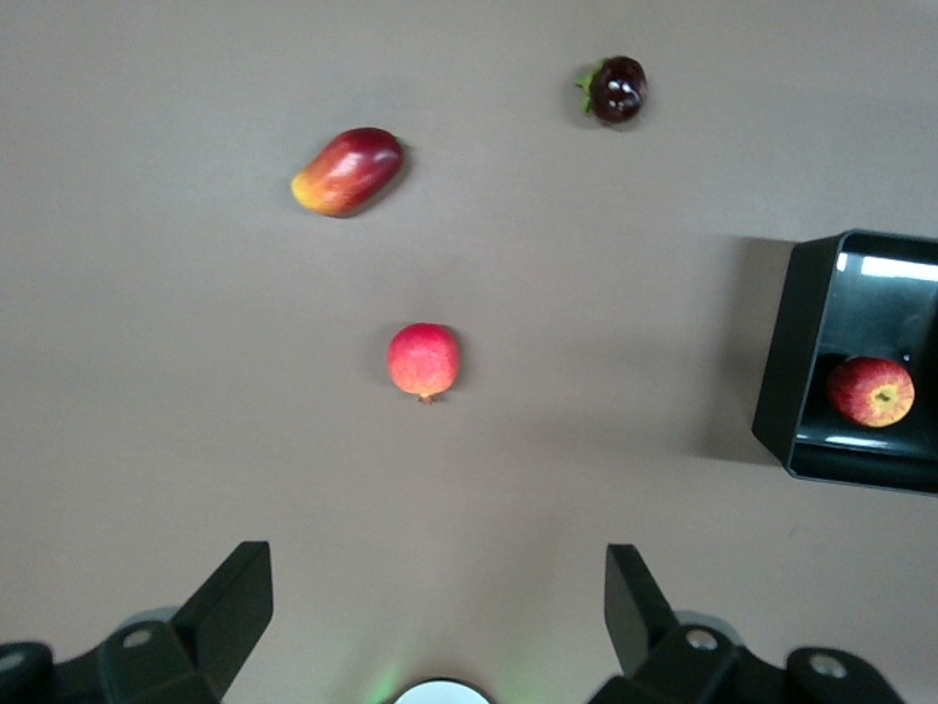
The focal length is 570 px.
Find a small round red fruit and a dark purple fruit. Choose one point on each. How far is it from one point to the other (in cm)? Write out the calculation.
Small round red fruit: at (425, 348), depth ≈ 58.7 cm
Dark purple fruit: at (617, 87), depth ≈ 54.4 cm
Offset across the image ≈ 31.4 cm
Depth offset = 58.7 − 54.4 = 4.3 cm
Distance = √(offset across the image² + depth offset²) = √(31.4² + 4.3²) = 31.7 cm
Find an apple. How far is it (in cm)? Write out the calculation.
Location: (871, 389)
Edges: (869, 357), (869, 427)
Apparent size = 427 − 357 = 70 px
Actual size ≈ 7.3 cm
Depth = focal length × actual size ÷ apparent size = 570 × 7.3 ÷ 70 = 59.4 cm
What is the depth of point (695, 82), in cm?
58.7
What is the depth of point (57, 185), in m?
0.635
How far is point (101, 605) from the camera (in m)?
0.733
